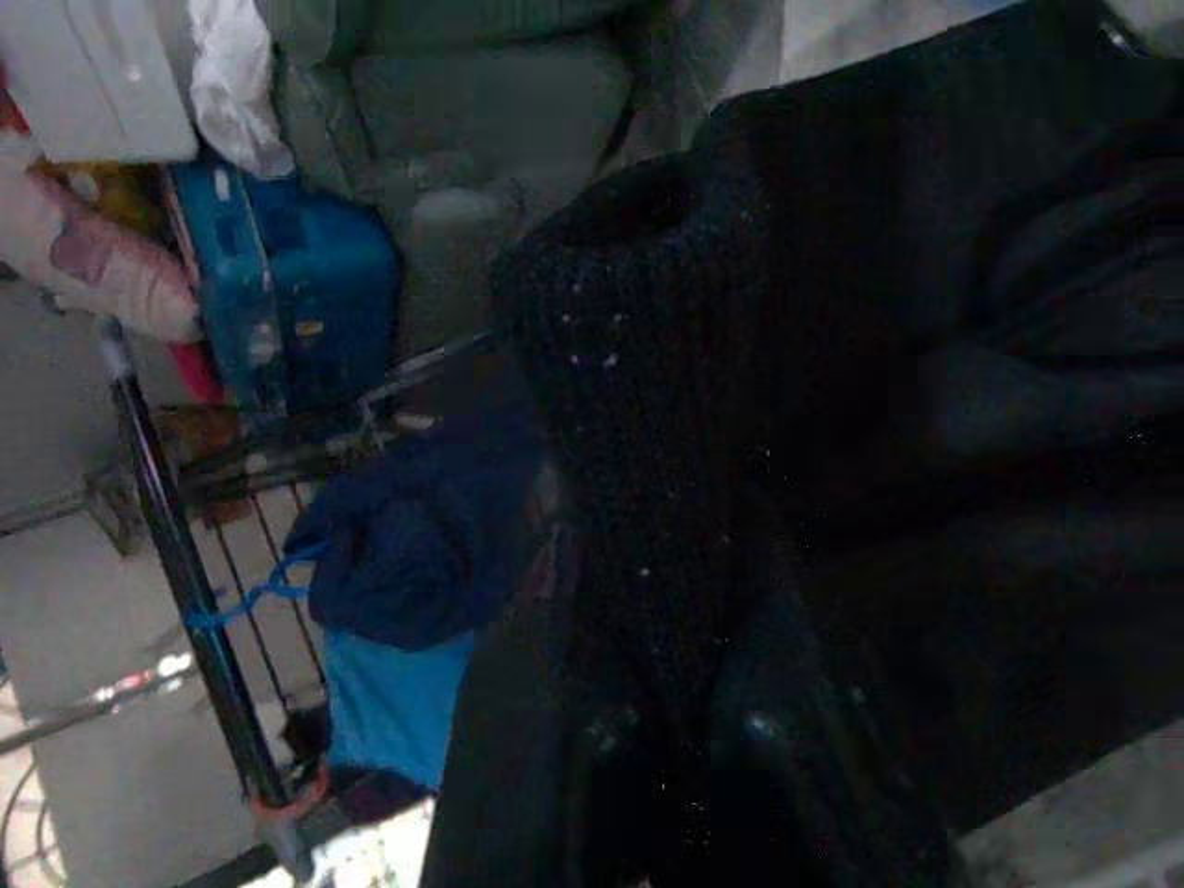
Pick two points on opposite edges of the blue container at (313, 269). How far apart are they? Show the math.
Real size ≈ 27.4 cm
Opposite edges: (200, 300), (393, 248)
Size in the image = √((393 − 200)² + (300 − 248)²) = 200 px
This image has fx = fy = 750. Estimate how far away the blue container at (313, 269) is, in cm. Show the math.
Depth = focal length × real size ÷ size in the image = 750 × 27.4 ÷ 200 = 102.8 cm
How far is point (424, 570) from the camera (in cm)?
68.2
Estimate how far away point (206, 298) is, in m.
1.026
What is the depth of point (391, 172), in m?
1.029
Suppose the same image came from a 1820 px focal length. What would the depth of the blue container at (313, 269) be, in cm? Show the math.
Depth = focal length × real size ÷ size in the image = 1820 × 27.4 ÷ 200 = 249.3 cm
